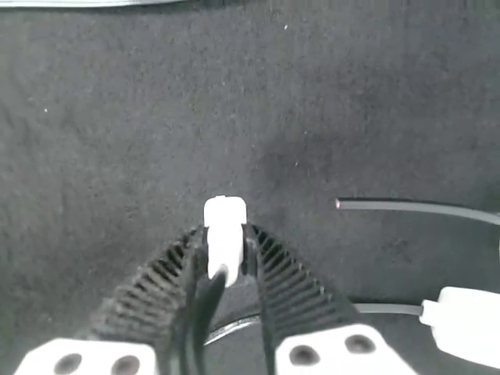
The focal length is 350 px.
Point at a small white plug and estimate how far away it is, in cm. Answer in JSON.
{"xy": [225, 223], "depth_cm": 12.2}
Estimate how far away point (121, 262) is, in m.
0.169
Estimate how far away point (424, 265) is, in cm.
17.5
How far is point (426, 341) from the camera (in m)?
0.185
